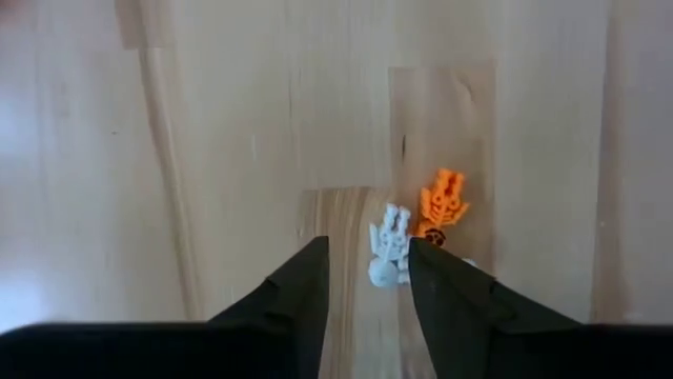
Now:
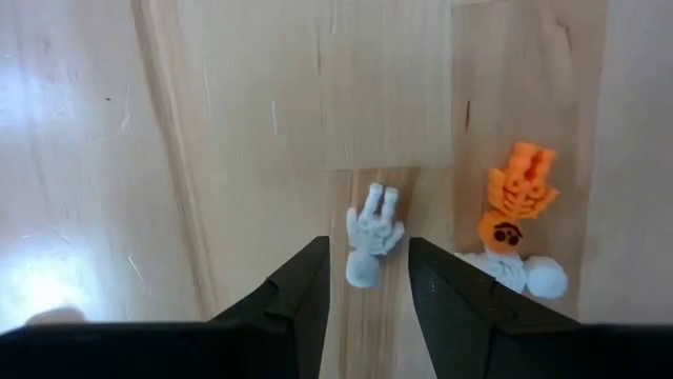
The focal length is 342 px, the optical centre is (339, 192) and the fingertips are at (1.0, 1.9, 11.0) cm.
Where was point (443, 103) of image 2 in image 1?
[384, 139]
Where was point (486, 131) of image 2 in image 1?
[417, 159]
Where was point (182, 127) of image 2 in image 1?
[178, 158]
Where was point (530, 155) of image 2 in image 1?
[448, 177]
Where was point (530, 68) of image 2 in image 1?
[446, 114]
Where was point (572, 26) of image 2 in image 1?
[472, 86]
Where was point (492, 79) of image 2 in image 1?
[420, 122]
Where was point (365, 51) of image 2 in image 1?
[325, 100]
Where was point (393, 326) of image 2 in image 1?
[352, 321]
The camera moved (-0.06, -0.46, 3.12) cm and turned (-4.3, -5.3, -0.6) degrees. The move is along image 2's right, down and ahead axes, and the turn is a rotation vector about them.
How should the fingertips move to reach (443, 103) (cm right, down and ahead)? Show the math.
Same point in image 1: (384, 139)
Lens distortion: small
Without the rotation = (384, 139) rotated by (4.3, 5.3, 0.6) degrees = (418, 112)
Disparity in x = 418 - 443 = -25 px
Pixels from centre = 418 - 339 = 79 px
Depth = (focal length * move right - pixels from centre * move ahead) / disparity = (342 * (-0.06) - 79 * 3.12) / (-25) = (-20.52 - 246.48) / (-25) = -267 / (-25) = 10.7 cm
Right of the camera = (x - centre x) * depth / focal length = (443 - 339) * 10.7 / 342 = 3.3 cm
Down from the camera = (y - centre y) * depth / focal length = (103 - 192) * 10.7 / 342 = -2.8 cm
Offset = (right, down, depth) - fingertips = (3.3, -2.8, 10.7) - (1.0, 1.9, 11.0) = (2.3, -4.7, -0.3) cm
Is that point where the fingertips would close? no
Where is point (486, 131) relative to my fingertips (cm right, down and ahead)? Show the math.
Same point in image 1: (417, 159)
Lens distortion: small
Without the rotation = (417, 159) rotated by (4.3, 5.3, 0.6) degrees = (453, 133)
Disparity in x = 453 - 486 = -33 px
Pixels from centre = 453 - 339 = 114 px
Depth = (focal length * move right - pixels from centre * move ahead) / disparity = (342 * (-0.06) - 114 * 3.12) / (-33) = (-20.52 - 355.68) / (-33) = -376.2 / (-33) = 11.4 cm
Right of the camera = (x - centre x) * depth / focal length = (486 - 339) * 11.4 / 342 = 4.9 cm
Down from the camera = (y - centre y) * depth / focal length = (131 - 192) * 11.4 / 342 = -2.0 cm
Offset = (right, down, depth) - fingertips = (4.9, -2.0, 11.4) - (1.0, 1.9, 11.0) = (3.9, -3.9, 0.4) cm
Is that point where the fingertips would close? no
